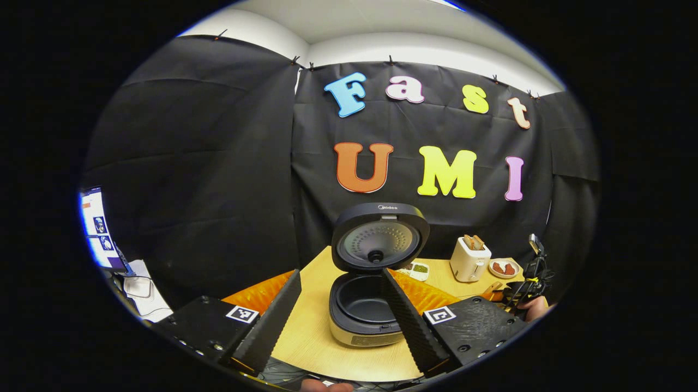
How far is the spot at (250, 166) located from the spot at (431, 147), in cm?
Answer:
92.7 cm
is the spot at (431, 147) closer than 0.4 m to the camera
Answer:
no
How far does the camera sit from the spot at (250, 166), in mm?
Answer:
729 mm
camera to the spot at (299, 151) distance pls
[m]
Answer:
0.940 m
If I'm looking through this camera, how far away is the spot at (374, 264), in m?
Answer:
0.422 m
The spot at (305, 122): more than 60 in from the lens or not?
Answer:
no
